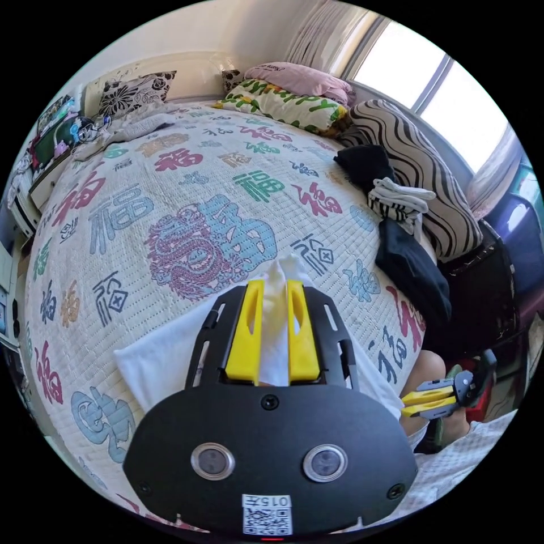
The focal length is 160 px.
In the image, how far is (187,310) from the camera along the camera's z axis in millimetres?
182

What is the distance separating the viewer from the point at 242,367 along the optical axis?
6.3cm

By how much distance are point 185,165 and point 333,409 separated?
1.596ft

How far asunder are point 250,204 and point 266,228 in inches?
2.60

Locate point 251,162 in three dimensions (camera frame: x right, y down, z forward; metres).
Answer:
(-0.063, -0.312, 0.360)

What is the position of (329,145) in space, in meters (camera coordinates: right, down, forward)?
(0.313, -0.751, 0.681)

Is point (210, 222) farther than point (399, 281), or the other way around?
point (399, 281)

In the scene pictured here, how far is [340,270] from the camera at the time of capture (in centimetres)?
28.0

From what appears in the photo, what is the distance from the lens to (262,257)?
244 mm

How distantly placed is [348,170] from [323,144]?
1.230ft

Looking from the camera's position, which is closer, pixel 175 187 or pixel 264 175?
pixel 175 187

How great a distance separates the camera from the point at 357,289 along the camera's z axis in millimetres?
274

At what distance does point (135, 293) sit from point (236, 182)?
28.8 cm

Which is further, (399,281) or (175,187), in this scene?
(399,281)

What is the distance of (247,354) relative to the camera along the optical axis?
6.9cm

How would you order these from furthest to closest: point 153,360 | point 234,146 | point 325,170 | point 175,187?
point 325,170, point 234,146, point 175,187, point 153,360

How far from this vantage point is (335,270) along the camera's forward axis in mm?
277

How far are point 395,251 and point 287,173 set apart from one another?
13.08 inches

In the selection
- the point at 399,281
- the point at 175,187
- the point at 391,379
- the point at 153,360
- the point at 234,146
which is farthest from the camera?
the point at 234,146

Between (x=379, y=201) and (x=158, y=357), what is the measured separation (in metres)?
0.647

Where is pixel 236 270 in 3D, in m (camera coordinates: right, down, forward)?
(-0.055, -0.011, 0.224)

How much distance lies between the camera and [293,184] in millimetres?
355

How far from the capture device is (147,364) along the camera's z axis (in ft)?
0.460
